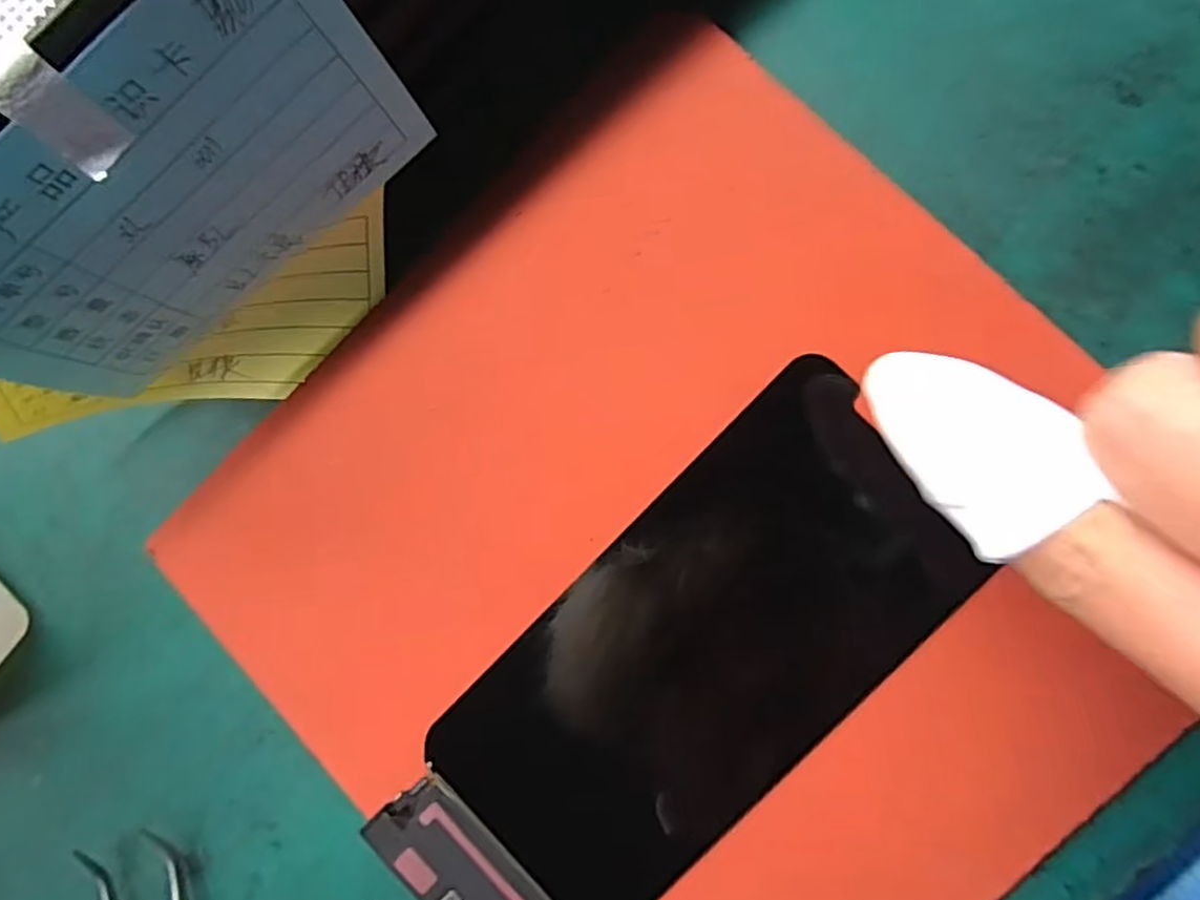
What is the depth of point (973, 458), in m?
0.132
